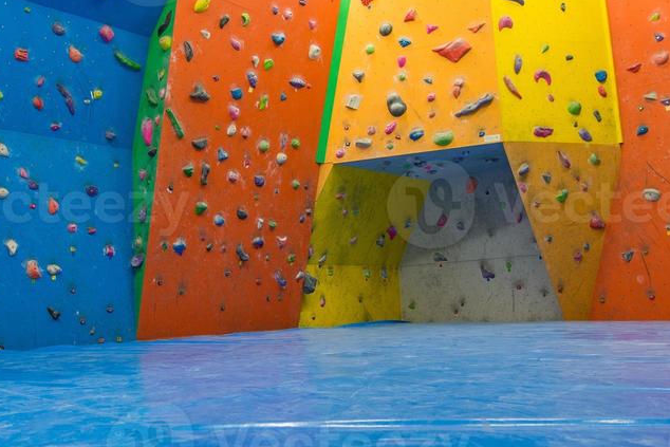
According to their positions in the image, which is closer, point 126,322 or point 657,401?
point 657,401

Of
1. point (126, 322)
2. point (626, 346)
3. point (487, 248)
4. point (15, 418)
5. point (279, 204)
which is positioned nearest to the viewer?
point (15, 418)

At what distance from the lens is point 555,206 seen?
576 cm

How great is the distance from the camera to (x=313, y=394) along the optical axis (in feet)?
5.87

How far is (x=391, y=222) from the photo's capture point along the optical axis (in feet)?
22.6

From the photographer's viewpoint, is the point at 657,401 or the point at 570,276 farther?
the point at 570,276

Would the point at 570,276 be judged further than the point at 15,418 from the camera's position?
Yes

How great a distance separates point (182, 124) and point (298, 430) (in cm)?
358

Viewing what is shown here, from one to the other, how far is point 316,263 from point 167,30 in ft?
8.20

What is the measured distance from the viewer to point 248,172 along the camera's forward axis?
16.9 feet

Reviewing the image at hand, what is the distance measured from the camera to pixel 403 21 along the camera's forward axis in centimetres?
576

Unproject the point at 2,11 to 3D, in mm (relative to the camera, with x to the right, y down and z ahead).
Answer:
(-1981, -1266, 3734)

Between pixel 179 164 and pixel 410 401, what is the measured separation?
129 inches

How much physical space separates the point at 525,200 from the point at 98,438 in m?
4.90

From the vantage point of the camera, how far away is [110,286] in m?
4.27

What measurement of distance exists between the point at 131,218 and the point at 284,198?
1.47 meters

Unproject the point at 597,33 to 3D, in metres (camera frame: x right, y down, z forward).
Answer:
(2.09, -1.56, 6.01)

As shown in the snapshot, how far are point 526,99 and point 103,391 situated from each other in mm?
4526

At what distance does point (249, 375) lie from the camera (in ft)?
7.36

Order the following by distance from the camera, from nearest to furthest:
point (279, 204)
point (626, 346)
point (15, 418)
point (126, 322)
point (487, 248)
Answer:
1. point (15, 418)
2. point (626, 346)
3. point (126, 322)
4. point (279, 204)
5. point (487, 248)

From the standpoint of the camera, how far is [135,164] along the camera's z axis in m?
4.47

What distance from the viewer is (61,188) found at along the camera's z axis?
405cm

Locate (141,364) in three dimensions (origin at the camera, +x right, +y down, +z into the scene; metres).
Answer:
(-0.83, 0.60, 2.73)
